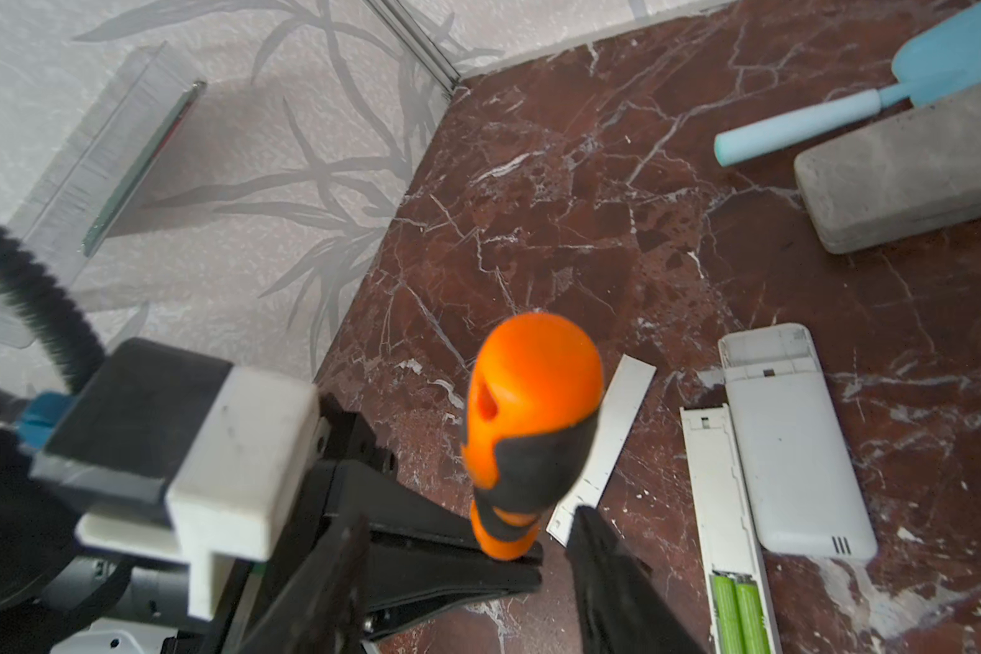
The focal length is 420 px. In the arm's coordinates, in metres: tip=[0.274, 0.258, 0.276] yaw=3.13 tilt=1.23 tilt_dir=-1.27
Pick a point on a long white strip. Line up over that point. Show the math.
Long white strip: at (634, 372)
Spot straight below the gripper: (733, 578)
Error right in the picture ≈ -0.031 m
Error up in the picture ≈ 0.137 m
Picture right, in the arm's axes = (cos(yaw), sin(yaw)) = (cos(3.13), sin(3.13)) = (-1.000, 0.012)
Picture up, in the arm's axes = (-sin(yaw), cos(yaw)) = (-0.012, -1.000)
Move = error right × picture right + error up × picture up = -0.031 × (-1.000, 0.012) + 0.137 × (-0.012, -1.000) = (0.029, -0.137) m
Goal = tip + move = (0.274, 0.258) + (0.029, -0.137) = (0.303, 0.121) m
Distance to move = √(0.029² + (-0.137)²) = 0.140 m
Already lined up (within 0.02 m)? 0.140 ≥ 0.02, so no
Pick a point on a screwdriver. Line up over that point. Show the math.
Screwdriver: at (534, 396)
Spot straight below the gripper: (733, 578)
Error right in the picture ≈ 0.039 m (as if seen from straight overhead; perspective puts the point's pixel left of the landing spot)
Error up in the picture ≈ 0.008 m
Picture right, in the arm's axes = (cos(yaw), sin(yaw)) = (cos(3.13), sin(3.13)) = (-1.000, 0.012)
Picture up, in the arm's axes = (-sin(yaw), cos(yaw)) = (-0.012, -1.000)
Move = error right × picture right + error up × picture up = 0.039 × (-1.000, 0.012) + 0.008 × (-0.012, -1.000) = (-0.039, -0.008) m
Goal = tip + move = (0.274, 0.258) + (-0.039, -0.008) = (0.235, 0.250) m
Distance to move = √((-0.039)² + (-0.008)²) = 0.040 m
Already lined up (within 0.02 m)? 0.040 ≥ 0.02, so no
